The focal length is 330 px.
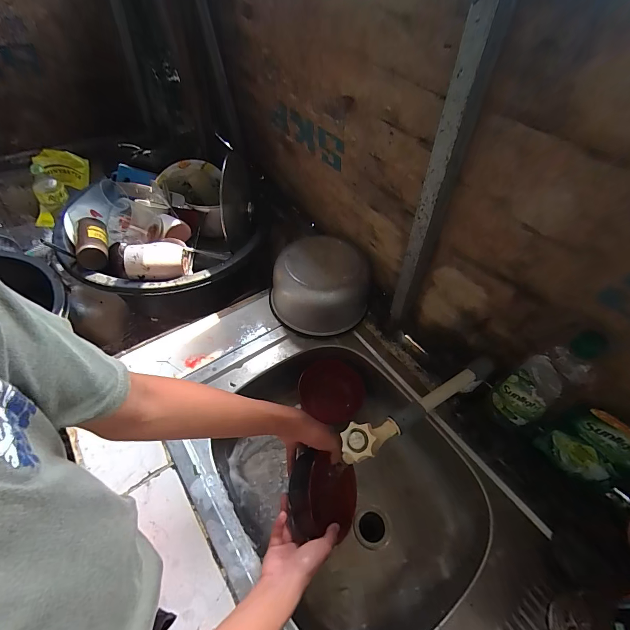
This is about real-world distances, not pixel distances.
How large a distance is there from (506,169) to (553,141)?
0.182 ft

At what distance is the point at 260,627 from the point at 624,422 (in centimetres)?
53.5

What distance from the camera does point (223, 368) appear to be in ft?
2.212

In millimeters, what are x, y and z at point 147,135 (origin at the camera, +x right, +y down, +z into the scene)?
(-679, -728, 1327)

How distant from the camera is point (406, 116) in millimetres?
491

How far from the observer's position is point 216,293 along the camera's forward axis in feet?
3.340

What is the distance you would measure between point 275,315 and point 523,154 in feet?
1.764

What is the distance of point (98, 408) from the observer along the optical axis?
27.7 centimetres

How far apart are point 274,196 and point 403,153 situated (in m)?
0.607

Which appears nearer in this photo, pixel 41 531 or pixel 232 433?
pixel 41 531

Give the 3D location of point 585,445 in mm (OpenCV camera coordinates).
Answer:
(447, 215, 539)

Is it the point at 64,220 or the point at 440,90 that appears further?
the point at 64,220

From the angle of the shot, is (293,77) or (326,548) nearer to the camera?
(326,548)

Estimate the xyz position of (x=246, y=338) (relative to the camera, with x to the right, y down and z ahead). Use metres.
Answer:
(-0.152, 0.051, 0.719)

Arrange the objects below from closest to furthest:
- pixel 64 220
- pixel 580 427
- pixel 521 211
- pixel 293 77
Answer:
pixel 521 211 → pixel 580 427 → pixel 293 77 → pixel 64 220

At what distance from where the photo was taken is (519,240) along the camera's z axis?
0.442m

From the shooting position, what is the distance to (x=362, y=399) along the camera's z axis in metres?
0.732

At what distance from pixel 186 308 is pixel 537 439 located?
0.902 metres

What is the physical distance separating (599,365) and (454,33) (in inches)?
17.55

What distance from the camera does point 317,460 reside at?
1.760ft

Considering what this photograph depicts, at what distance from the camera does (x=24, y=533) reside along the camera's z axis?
0.177 metres

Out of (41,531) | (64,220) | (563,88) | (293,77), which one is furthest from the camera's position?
(64,220)

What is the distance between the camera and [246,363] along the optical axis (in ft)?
2.223
